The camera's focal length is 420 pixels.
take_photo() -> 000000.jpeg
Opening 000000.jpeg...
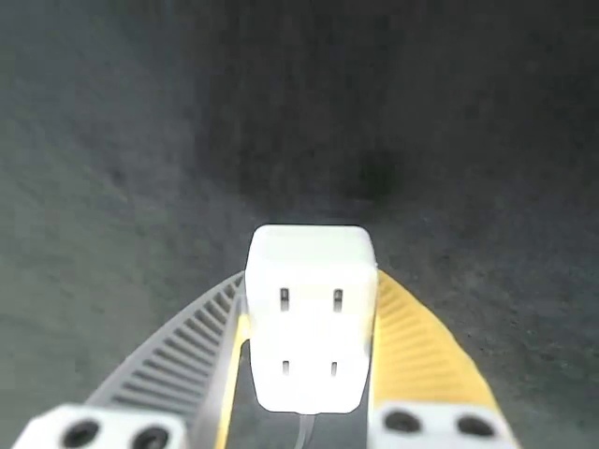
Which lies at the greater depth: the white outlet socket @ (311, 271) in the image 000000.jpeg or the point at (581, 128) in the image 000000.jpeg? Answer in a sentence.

Depth comparison of the white outlet socket @ (311, 271) in the image 000000.jpeg and the point at (581, 128) in the image 000000.jpeg: the farther is the point at (581, 128) in the image 000000.jpeg.

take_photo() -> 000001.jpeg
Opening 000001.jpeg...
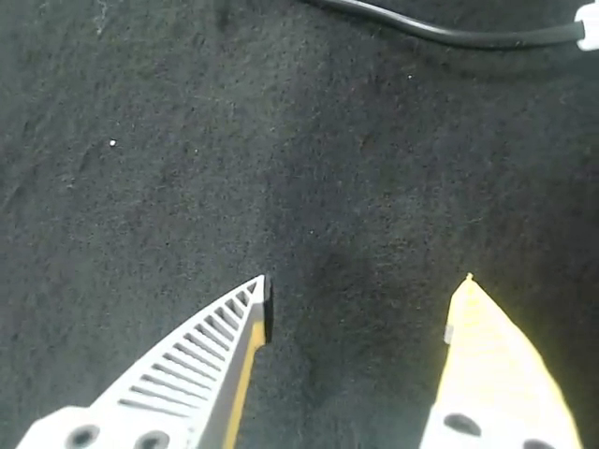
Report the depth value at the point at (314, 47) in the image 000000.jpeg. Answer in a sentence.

Measured from the camera, the point at (314, 47) in the image 000000.jpeg is 13.6 cm away.

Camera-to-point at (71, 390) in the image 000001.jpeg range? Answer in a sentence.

In camera coordinates, the point at (71, 390) in the image 000001.jpeg has a depth of 17.0 cm.

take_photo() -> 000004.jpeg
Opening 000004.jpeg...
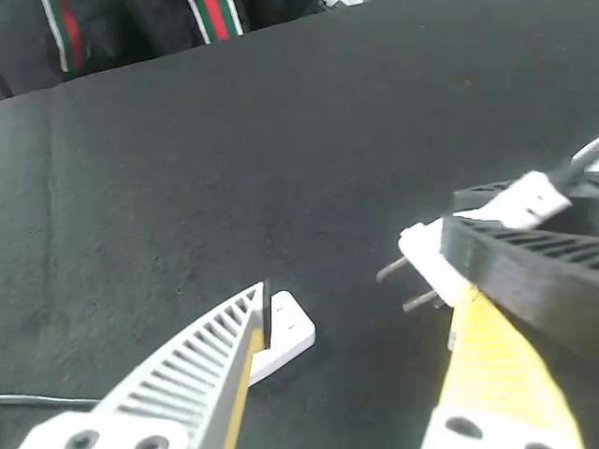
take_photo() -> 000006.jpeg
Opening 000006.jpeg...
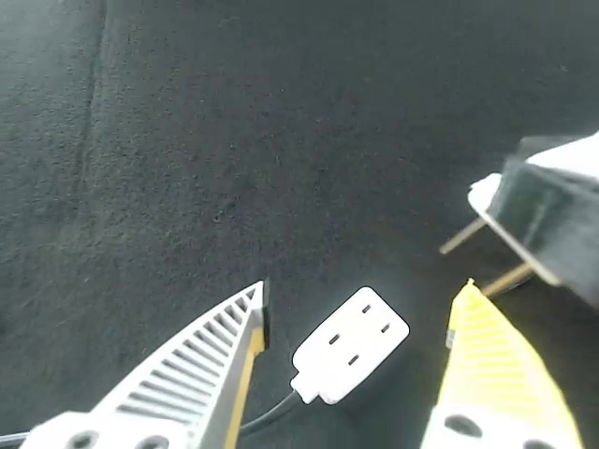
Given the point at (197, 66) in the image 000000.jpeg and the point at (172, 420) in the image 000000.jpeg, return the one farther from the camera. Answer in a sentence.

Comparing the point at (172, 420) in the image 000000.jpeg and the point at (197, 66) in the image 000000.jpeg, the more distant object is the point at (197, 66) in the image 000000.jpeg.

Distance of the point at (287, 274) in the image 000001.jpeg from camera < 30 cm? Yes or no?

Yes.

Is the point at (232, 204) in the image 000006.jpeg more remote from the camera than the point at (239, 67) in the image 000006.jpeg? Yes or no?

No.

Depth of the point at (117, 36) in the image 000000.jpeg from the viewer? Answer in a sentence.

From the lens, the point at (117, 36) in the image 000000.jpeg is about 14.9 cm away.

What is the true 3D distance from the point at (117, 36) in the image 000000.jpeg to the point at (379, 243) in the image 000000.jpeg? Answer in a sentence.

The vector from the point at (117, 36) in the image 000000.jpeg to the point at (379, 243) in the image 000000.jpeg has a length of 11.8 cm.

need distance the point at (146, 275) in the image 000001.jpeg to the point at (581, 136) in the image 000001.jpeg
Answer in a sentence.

From the point at (146, 275) in the image 000001.jpeg to the point at (581, 136) in the image 000001.jpeg it is 15.4 cm.

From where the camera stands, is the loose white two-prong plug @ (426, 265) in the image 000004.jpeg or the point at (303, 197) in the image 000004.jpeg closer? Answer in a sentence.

The loose white two-prong plug @ (426, 265) in the image 000004.jpeg and the point at (303, 197) in the image 000004.jpeg differ in depth, and the closer of them is the loose white two-prong plug @ (426, 265) in the image 000004.jpeg.

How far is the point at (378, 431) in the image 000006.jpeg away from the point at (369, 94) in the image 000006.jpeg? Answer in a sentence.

The distance of the point at (378, 431) in the image 000006.jpeg from the point at (369, 94) in the image 000006.jpeg is about 22.1 cm.

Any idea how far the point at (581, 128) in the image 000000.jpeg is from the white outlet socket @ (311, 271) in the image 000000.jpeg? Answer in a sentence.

The actual distance between the point at (581, 128) in the image 000000.jpeg and the white outlet socket @ (311, 271) in the image 000000.jpeg is close to 9.3 cm.

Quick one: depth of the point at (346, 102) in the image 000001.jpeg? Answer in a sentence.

The distance between the camera and the point at (346, 102) in the image 000001.jpeg comes out to 14.6 cm.

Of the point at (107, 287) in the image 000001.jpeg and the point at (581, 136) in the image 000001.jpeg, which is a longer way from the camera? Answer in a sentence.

Of the point at (107, 287) in the image 000001.jpeg and the point at (581, 136) in the image 000001.jpeg, the more remote from the camera is the point at (107, 287) in the image 000001.jpeg.

